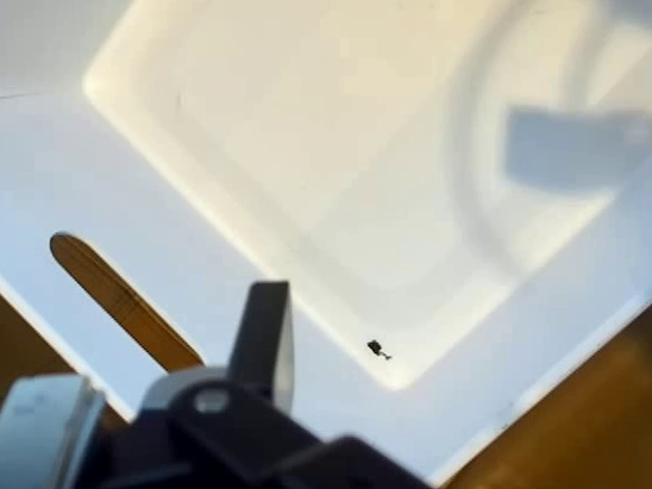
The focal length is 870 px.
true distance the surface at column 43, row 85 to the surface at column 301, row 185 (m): 0.150
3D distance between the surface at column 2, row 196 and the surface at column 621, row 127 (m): 0.303
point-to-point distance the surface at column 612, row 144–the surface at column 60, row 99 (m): 0.301
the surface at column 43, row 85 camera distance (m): 0.483
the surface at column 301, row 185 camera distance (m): 0.489
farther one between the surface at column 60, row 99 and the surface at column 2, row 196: surface at column 60, row 99
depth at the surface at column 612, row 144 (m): 0.437
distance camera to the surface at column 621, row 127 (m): 0.434
